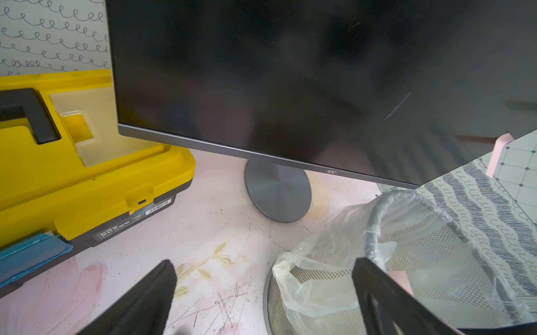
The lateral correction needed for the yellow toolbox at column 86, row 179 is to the left.
